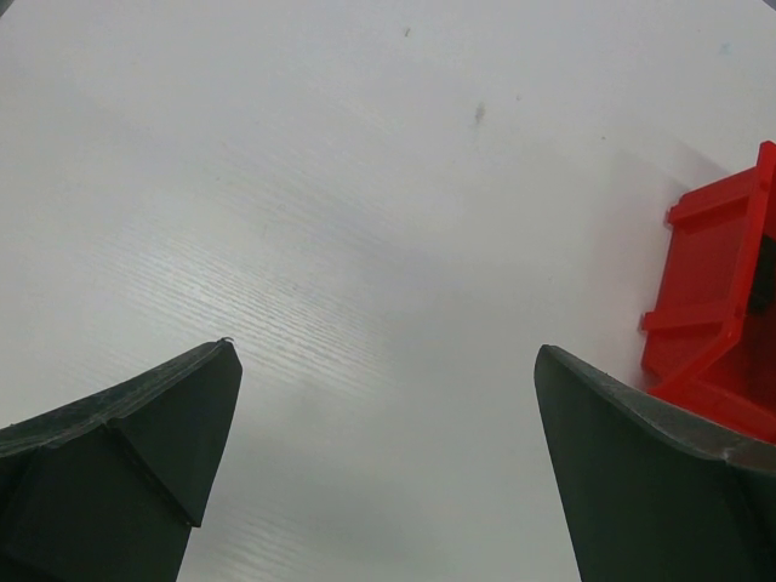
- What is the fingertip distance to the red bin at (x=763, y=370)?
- approx 381 millimeters
